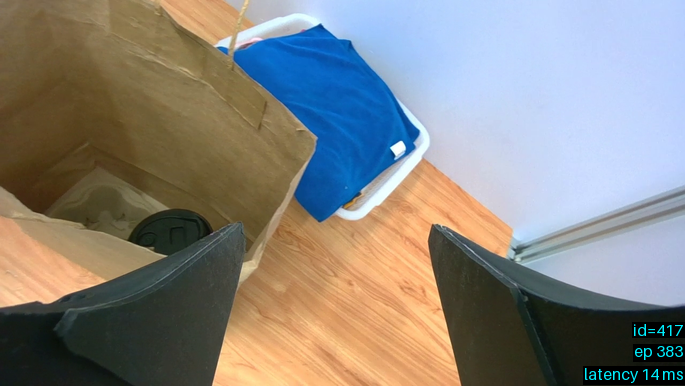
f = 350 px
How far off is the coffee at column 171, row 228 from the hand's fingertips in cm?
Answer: 37.1
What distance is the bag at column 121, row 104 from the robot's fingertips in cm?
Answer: 34.6
